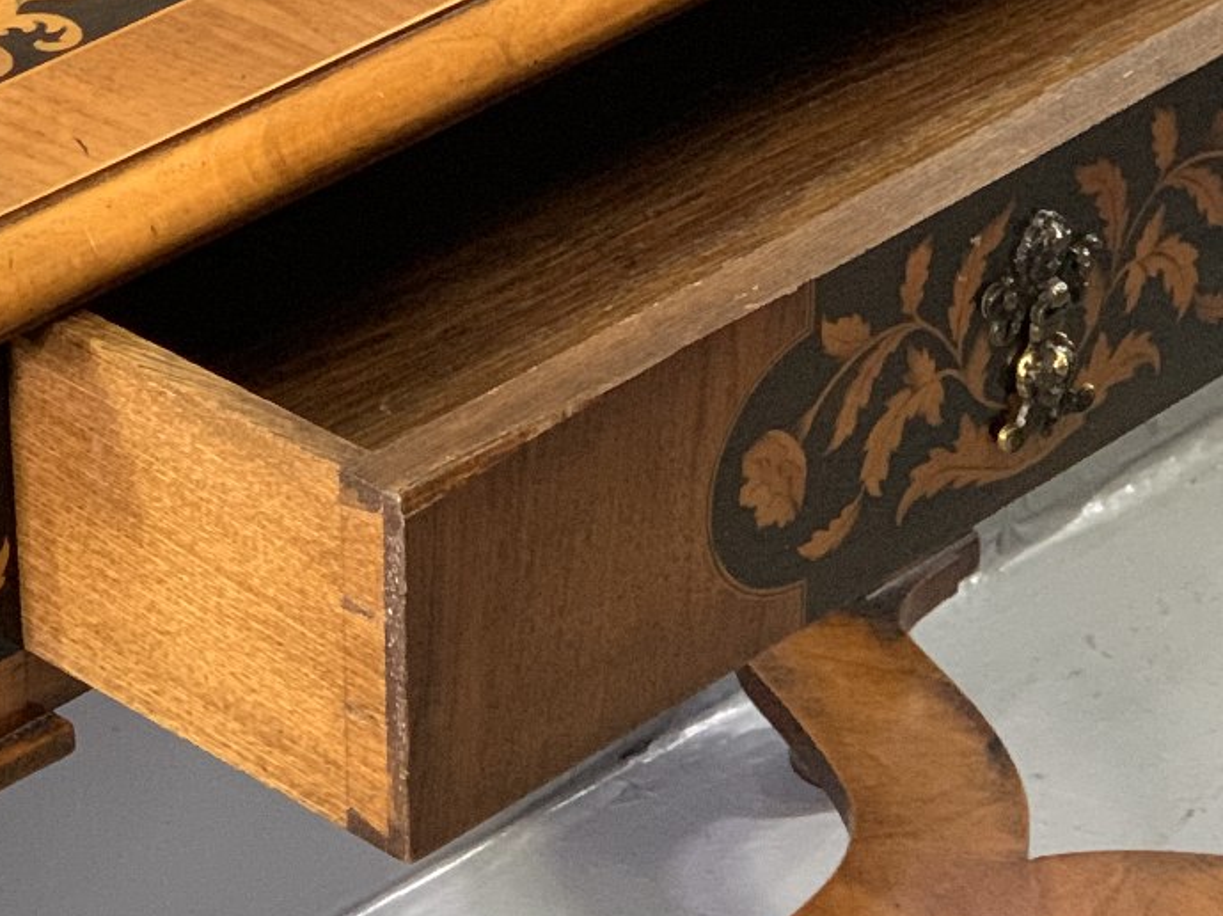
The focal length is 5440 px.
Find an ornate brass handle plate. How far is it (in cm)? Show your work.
Location: (1042, 325)
Edge pixels: (1016, 451), (1051, 210)
Size in the image = √((1051 - 1016)² + (451 - 210)²) = 244 px
Real size ≈ 7.5 cm
Depth = focal length · real size / size in the image = 5440 · 7.5 / 244 = 167.2 cm
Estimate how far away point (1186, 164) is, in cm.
170.3
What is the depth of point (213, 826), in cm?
247.1
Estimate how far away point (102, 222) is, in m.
1.513
